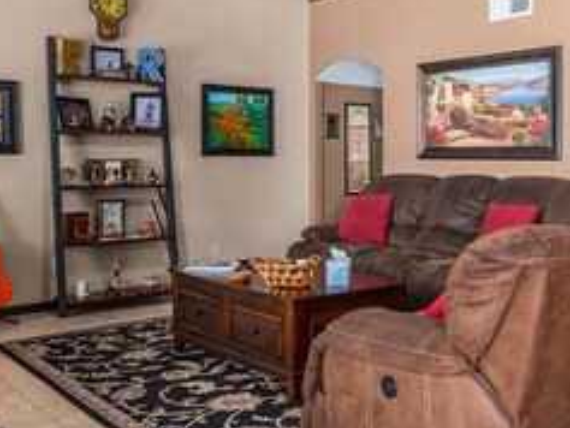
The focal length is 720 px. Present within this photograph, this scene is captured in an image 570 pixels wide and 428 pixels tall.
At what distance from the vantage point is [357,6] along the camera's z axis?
634cm

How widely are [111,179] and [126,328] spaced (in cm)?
127

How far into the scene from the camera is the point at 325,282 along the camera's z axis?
12.7 ft

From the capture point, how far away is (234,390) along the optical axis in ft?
12.2

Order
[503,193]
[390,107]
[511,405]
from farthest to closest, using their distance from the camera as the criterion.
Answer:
[390,107] > [503,193] > [511,405]

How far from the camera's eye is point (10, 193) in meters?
5.64

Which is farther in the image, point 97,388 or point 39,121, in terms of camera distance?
point 39,121

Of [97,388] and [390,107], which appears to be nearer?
[97,388]

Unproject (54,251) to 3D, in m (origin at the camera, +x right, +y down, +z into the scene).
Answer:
(-1.67, 0.25, 5.78)

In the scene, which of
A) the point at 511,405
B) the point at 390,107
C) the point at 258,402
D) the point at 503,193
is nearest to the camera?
the point at 511,405

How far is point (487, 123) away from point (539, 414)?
358 centimetres

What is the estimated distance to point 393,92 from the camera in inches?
240

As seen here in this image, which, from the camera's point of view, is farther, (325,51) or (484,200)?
(325,51)

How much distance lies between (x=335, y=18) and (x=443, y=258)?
2.89 metres

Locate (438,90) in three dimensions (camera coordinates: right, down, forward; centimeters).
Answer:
(126, -101, 566)

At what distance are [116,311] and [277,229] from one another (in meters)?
1.68

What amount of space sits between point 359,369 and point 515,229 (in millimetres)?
715

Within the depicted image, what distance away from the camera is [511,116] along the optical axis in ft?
16.7

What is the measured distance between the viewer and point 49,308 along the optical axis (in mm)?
5823

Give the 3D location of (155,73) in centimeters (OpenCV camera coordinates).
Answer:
(-100, -115, 594)

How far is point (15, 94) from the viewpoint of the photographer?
5.56 metres

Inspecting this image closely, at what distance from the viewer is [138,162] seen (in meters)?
6.04

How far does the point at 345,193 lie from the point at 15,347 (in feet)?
11.8
